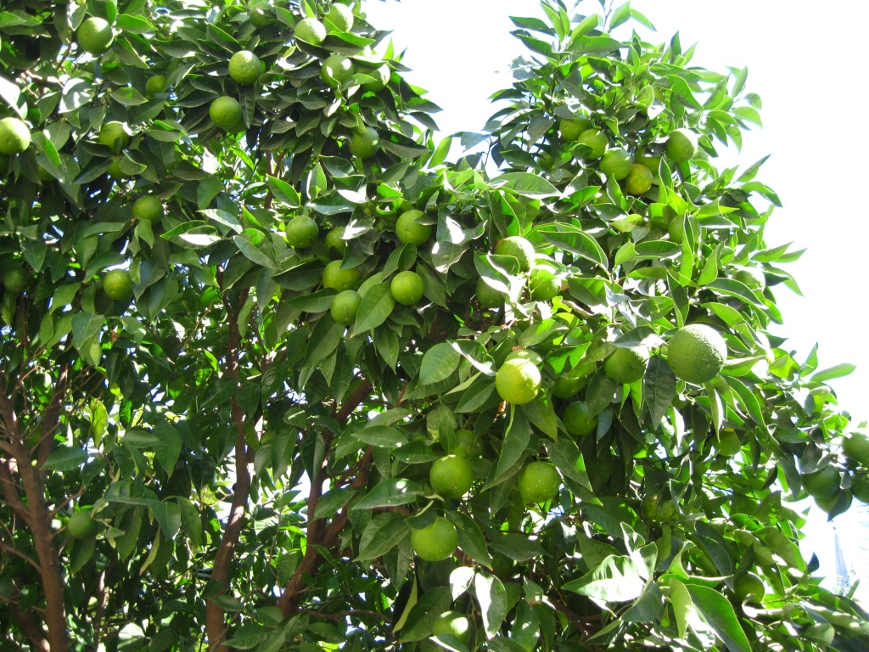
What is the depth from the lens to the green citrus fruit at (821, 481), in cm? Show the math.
Opposite edges: (805, 490), (840, 476)
True size parallel to the image plane ≈ 10.1 cm
Apparent size = √((840 - 805)² + (490 - 476)²) = 38 px
Focal length ≈ 750 px
Distance from the camera = focal length · true size / apparent size = 750 · 10.1 / 38 = 199.3 cm
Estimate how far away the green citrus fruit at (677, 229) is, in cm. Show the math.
Opposite edges: (676, 216), (677, 244)
True size parallel to the image plane ≈ 7.5 cm
Apparent size = √((677 - 676)² + (244 - 216)²) = 28 px
Distance from the camera = focal length · true size / apparent size = 750 · 7.5 / 28 = 200.9 cm
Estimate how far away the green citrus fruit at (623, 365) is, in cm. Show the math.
Opposite edges: (603, 365), (646, 365)
True size parallel to the image plane ≈ 9.1 cm
Apparent size = 646 - 603 = 43 px
Distance from the camera = focal length · true size / apparent size = 750 · 9.1 / 43 = 158.7 cm
